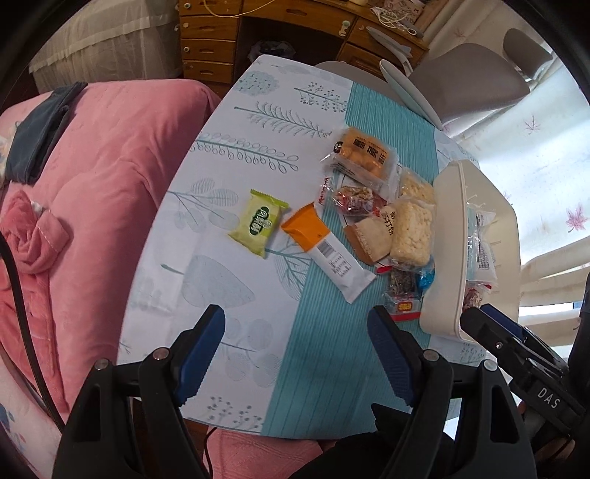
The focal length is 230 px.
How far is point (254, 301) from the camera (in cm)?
25.7
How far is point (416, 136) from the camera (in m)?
0.40
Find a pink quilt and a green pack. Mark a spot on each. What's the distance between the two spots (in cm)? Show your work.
Pink quilt: at (107, 175), depth ≈ 35.6 cm
Green pack: at (259, 218), depth ≈ 26.3 cm
Gap in the image plane ≈ 39.3 cm
Depth gap = 35.6 - 26.3 = 9.3 cm
Distance = √(gap in the image plane² + depth gap²) = √(39.3² + 9.3²) = 40.4 cm
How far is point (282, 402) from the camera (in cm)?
23.4
